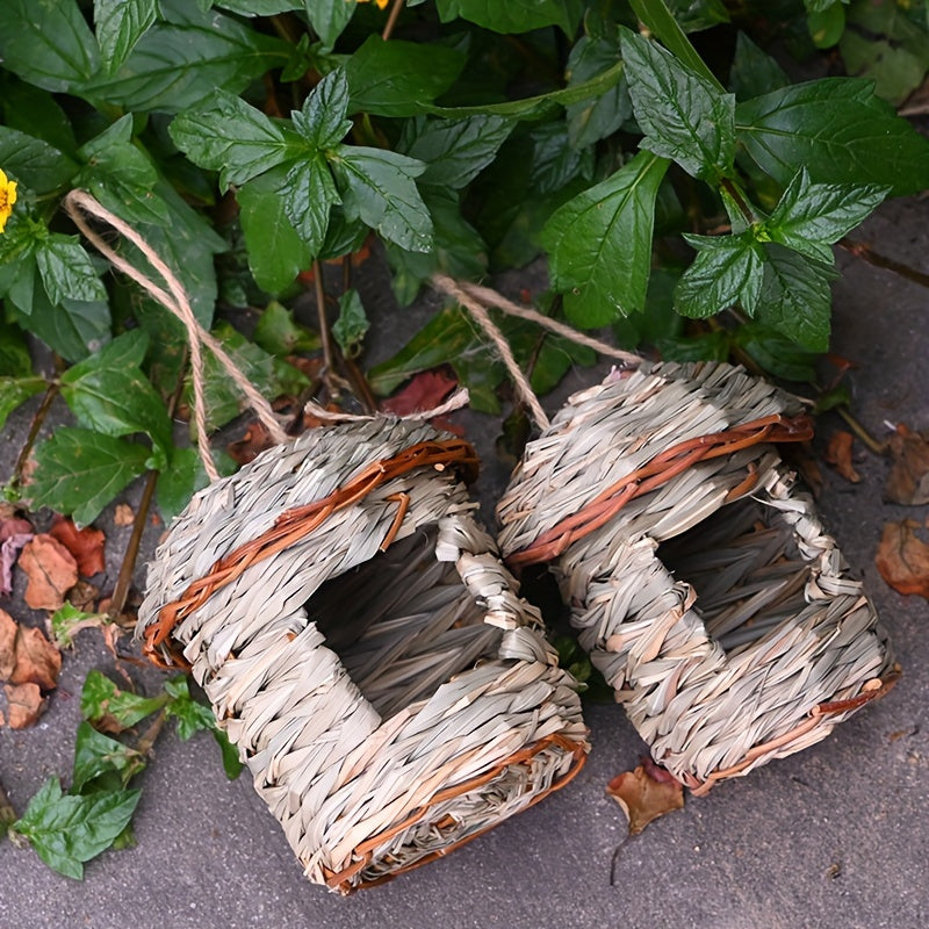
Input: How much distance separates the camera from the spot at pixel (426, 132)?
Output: about 54.2 cm
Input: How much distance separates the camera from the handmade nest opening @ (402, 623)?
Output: about 53.0 cm
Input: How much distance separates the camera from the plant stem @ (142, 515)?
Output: about 58.3 cm
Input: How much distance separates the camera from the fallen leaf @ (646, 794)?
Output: about 55.7 cm
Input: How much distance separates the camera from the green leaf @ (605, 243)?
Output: about 52.3 cm
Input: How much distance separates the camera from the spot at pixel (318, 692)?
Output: about 48.3 cm
